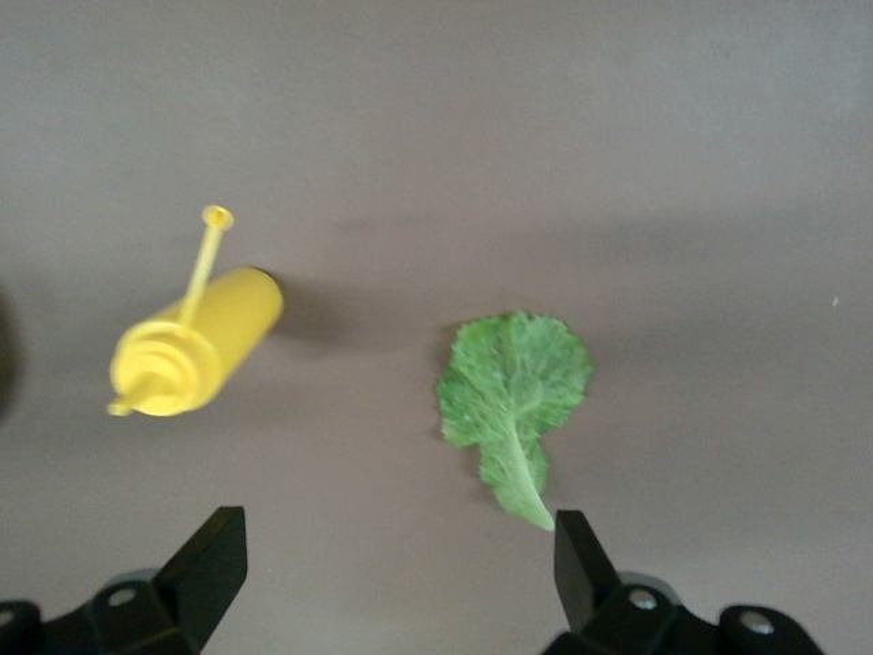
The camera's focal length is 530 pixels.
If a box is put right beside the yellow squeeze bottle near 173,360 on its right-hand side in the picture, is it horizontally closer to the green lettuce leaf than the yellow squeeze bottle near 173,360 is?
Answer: Yes
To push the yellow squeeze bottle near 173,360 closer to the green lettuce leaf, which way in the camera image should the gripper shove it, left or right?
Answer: Right
